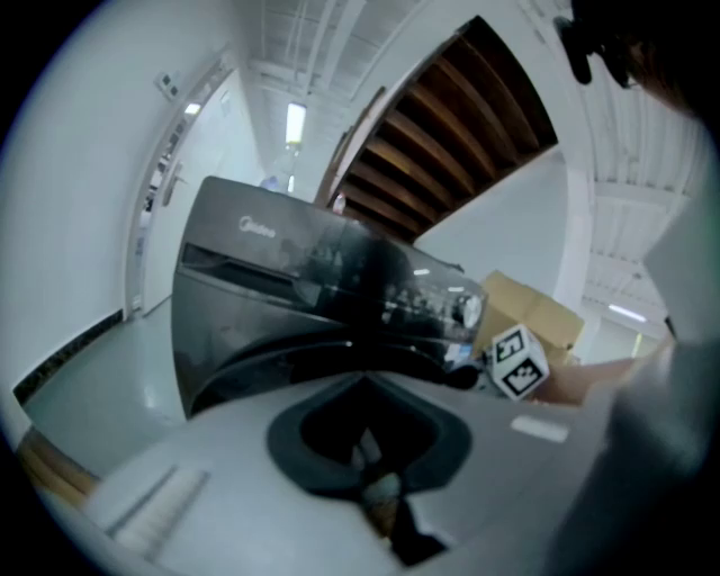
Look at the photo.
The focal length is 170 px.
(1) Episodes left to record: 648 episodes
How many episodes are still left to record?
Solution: There are 648 episodes left to record.
(2) What's the camera depth reading for the point at 244,307?
Solution: Close to 18.5 cm.
(3) Which has the larger distance to the camera, the machine at 315,294 or the point at 494,286?
Solution: The point at 494,286 is further.
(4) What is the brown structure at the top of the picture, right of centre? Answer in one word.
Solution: Stairs
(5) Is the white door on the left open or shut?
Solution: Partly open
(6) Depth of the point at 378,242 from the viewer?
Solution: About 22.1 cm from the camera.
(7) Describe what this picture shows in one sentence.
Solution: A wide-angle view from a gripper shows a dark Midea washing machine in a white-walled indoor space, with a staircase, a door and a cardboard box behind it.
(8) How much further away from here is the point at 494,160 than the point at 334,327?
Solution: 91.5 cm.
